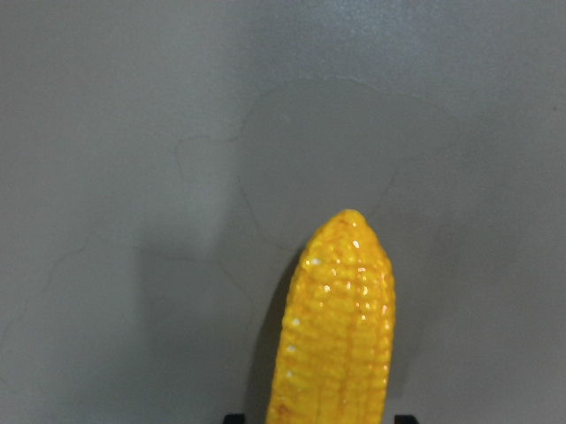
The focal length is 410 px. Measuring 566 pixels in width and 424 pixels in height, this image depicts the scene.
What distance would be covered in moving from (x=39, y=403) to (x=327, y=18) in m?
0.192

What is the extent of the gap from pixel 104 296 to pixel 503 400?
17.1 centimetres

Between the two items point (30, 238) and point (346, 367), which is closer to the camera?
point (346, 367)

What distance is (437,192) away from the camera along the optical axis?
0.160m

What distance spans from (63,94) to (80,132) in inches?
0.60

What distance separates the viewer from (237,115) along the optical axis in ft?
0.507

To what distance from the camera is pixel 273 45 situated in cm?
15.2

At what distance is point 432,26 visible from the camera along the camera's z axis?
0.152 meters

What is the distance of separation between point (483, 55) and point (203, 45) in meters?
0.105

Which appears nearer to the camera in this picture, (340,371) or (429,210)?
(340,371)

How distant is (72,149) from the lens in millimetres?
155

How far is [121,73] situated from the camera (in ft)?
0.497

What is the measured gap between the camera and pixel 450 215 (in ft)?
0.530

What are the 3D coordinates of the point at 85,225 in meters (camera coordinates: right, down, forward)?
(-0.077, 0.006, 0.159)

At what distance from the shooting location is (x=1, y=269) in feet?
0.525

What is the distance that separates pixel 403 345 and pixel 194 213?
0.101 m

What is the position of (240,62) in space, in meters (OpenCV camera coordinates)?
(-0.016, -0.055, 0.152)

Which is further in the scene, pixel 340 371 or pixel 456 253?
pixel 456 253

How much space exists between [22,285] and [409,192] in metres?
0.157

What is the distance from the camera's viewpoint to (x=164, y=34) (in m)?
0.150

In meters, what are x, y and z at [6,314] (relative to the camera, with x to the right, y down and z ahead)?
(-0.111, 0.041, 0.162)
